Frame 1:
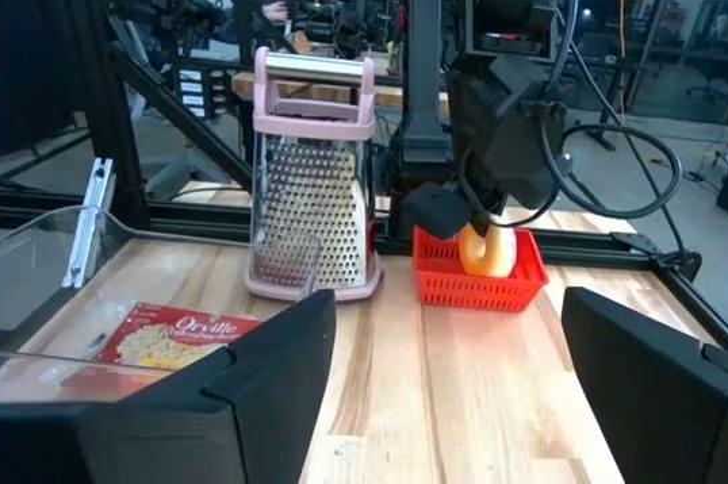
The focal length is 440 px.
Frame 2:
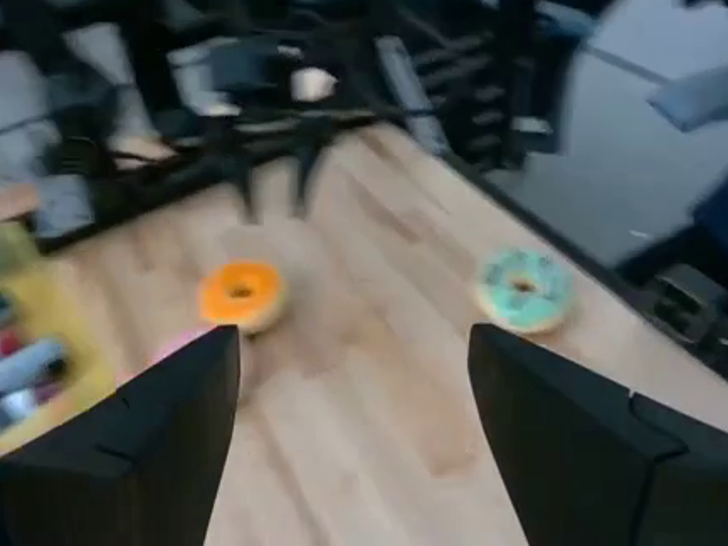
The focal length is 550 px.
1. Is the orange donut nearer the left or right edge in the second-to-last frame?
Right.
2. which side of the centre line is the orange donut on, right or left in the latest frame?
Left.
